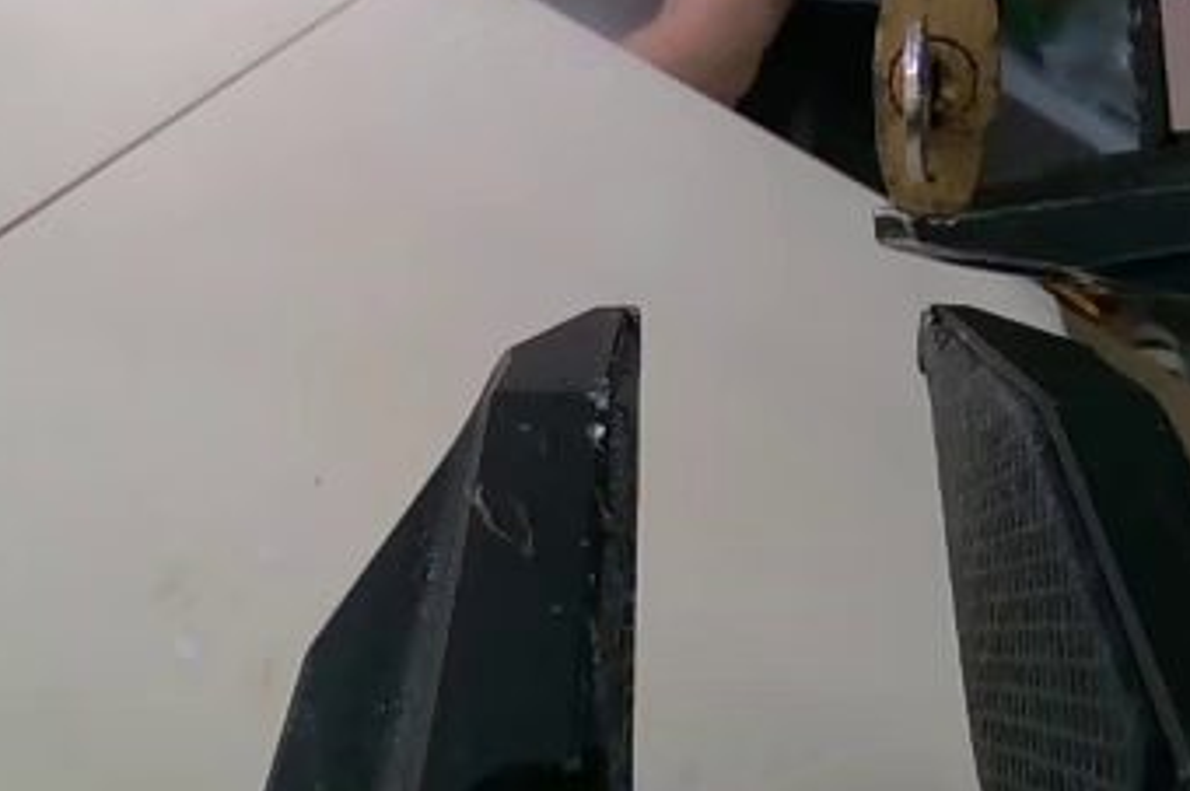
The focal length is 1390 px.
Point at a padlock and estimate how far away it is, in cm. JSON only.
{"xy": [929, 75], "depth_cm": 12.6}
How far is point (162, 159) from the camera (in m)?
0.420
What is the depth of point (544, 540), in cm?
6.9
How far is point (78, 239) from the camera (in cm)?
36.8
